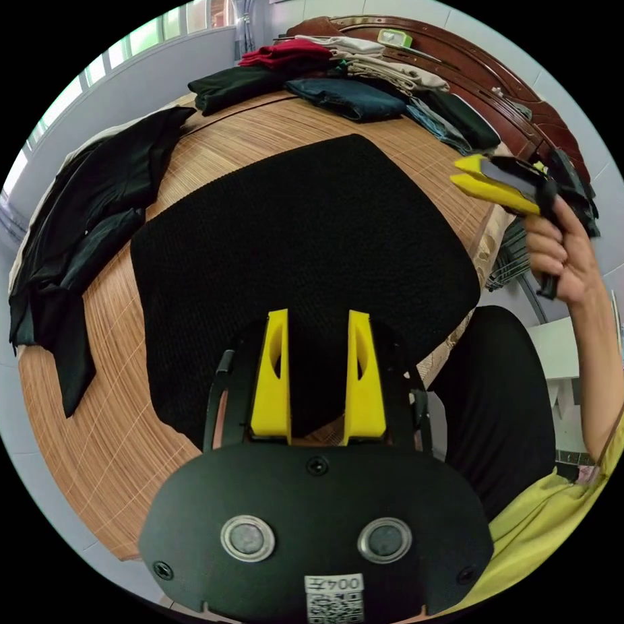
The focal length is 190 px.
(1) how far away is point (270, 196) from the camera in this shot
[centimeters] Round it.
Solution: approximately 25 cm
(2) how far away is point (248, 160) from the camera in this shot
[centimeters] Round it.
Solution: approximately 36 cm
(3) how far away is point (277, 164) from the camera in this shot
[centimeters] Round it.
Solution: approximately 27 cm
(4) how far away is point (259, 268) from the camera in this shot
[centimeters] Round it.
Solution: approximately 22 cm
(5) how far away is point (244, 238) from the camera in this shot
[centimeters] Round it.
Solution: approximately 23 cm
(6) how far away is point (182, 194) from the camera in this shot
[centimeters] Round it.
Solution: approximately 33 cm
